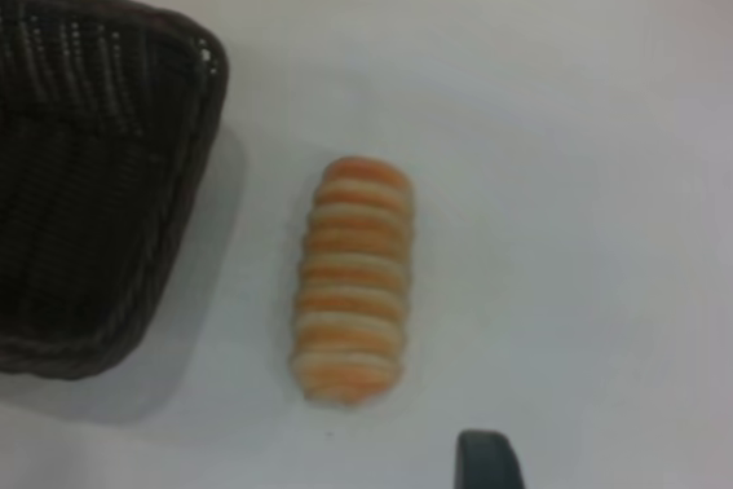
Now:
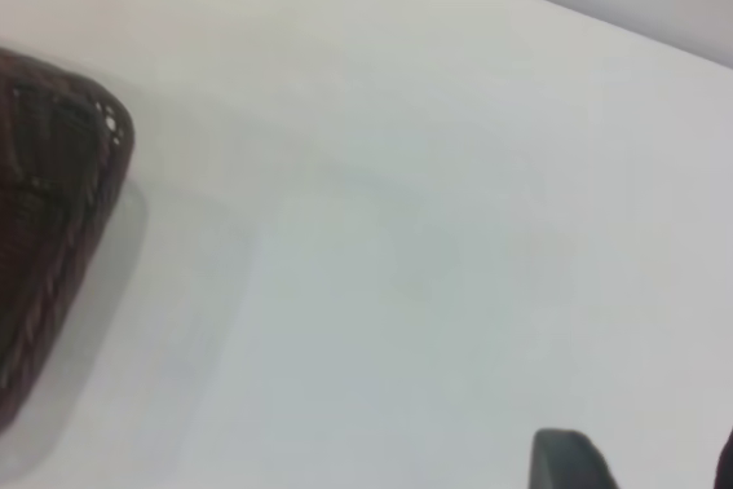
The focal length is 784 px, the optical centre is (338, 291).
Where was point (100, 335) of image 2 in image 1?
[206, 275]
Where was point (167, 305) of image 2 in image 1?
[268, 245]
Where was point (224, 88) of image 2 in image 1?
[313, 32]
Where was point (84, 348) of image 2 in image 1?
[192, 288]
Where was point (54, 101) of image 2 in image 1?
[150, 40]
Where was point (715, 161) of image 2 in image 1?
out of view
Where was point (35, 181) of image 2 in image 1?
[138, 130]
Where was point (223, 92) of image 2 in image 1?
[312, 35]
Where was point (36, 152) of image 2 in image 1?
[137, 97]
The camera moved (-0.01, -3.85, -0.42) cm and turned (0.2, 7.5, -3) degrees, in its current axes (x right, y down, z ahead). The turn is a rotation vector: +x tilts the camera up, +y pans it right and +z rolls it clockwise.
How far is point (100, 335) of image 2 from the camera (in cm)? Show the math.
In image 1: (206, 275)
Lens distortion: small
Corrected for the turn = (206, 275) rotated by (-0.2, -7.5, 3) degrees = (99, 267)
Shift in y = 267 - 335 = -68 px
Pixels from centre = 267 - 291 = -24 px
Depth = (focal length * move down - pixels from centre * move ahead) / shift = (784 * (-3.85) - (-24) * (-0.42)) / (-68) = (-3018.4 - 10.08) / (-68) = -3028.48 / (-68) = 44.5 cm
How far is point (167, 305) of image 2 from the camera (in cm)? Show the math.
In image 1: (268, 245)
Lens distortion: small
Corrected for the turn = (268, 245) rotated by (-0.2, -7.5, 3) degrees = (165, 240)
Shift in y = 240 - 305 = -65 px
Pixels from centre = 240 - 291 = -51 px
Depth = (focal length * move down - pixels from centre * move ahead) / shift = (784 * (-3.85) - (-51) * (-0.42)) / (-65) = (-3018.4 - 21.42) / (-65) = -3039.82 / (-65) = 46.8 cm
